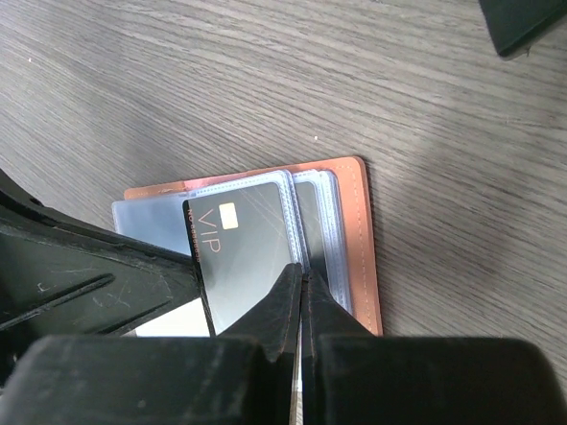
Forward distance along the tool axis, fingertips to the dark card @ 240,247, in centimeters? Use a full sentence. Along the gripper's pointing direction, the dark card @ 240,247 lies ahead of the fingertips by 1.6 centimeters.
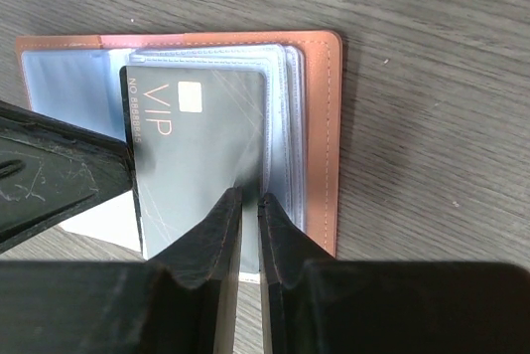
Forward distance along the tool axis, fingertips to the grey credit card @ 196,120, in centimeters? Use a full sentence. Along the gripper's pointing direction, the grey credit card @ 196,120 lies ahead of the fingertips by 2.1 centimeters.
